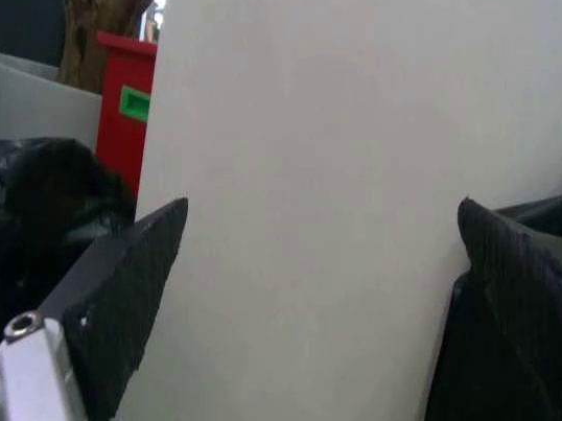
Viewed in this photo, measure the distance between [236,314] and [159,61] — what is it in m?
0.288

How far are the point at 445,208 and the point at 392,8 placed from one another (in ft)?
0.682

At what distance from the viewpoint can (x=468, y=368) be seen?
424mm

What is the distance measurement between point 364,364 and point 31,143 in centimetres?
49.2

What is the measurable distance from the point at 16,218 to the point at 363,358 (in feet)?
1.492

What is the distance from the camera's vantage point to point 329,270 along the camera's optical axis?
0.468 metres

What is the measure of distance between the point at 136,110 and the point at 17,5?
57.2cm

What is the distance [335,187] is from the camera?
0.457 meters

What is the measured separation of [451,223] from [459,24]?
7.57 inches

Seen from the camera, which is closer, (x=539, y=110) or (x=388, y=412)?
(x=539, y=110)

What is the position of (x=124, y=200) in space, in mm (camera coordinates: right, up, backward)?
(-244, 12, -540)

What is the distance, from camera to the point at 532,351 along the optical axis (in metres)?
0.086

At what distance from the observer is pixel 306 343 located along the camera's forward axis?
482mm

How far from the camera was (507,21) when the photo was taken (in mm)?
408

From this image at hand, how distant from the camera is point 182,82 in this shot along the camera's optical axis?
47.0 centimetres

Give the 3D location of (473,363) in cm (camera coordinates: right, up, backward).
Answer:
(25.1, -14.9, -42.3)

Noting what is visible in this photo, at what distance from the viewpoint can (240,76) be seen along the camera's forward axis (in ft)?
1.505

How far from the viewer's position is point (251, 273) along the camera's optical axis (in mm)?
484

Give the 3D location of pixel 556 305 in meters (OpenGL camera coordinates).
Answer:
(0.067, -0.017, -0.077)

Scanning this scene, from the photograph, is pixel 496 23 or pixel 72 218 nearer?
pixel 496 23
